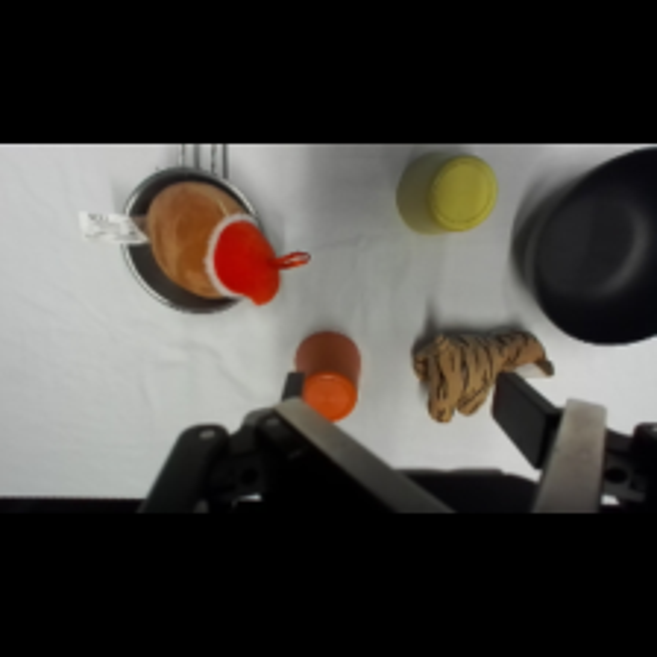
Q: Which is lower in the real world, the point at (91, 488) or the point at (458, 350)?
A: The point at (91, 488)
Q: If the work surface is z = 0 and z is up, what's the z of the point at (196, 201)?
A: ~2.8 inches
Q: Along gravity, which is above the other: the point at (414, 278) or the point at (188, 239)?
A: The point at (188, 239)
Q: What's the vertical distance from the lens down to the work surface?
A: ~15.1 inches
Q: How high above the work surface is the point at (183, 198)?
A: ~2.6 inches
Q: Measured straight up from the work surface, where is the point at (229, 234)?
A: ~3.3 inches
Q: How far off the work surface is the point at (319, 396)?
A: ~3.3 inches
